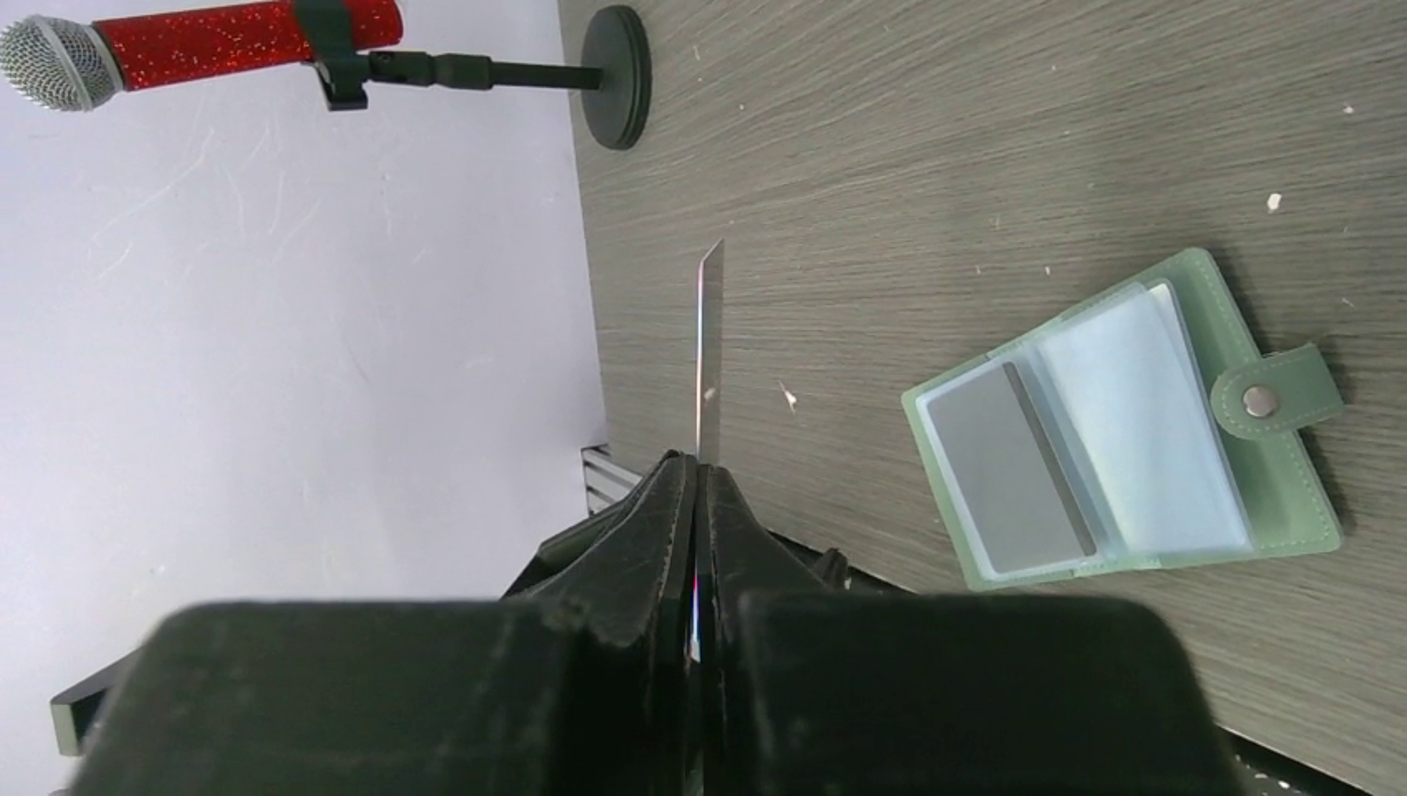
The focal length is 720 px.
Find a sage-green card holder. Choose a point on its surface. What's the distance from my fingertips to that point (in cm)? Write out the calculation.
Where the fingertips would meet: at (692, 482), depth ≈ 14.9 cm
Sage-green card holder: at (1115, 460), depth ≈ 27.1 cm
Forward = object depth - fingertip depth = 27.1 - 14.9 = 12.2 cm
Right of the fingertips ≈ 15.8 cm
Down from the fingertips ≈ 0.6 cm
Distance = √(forward² + right² + down²) = √(12.2² + 15.8² + 0.6²) = 20.0 cm
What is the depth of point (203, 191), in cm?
60.0
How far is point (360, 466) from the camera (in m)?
0.690
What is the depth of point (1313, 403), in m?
0.209
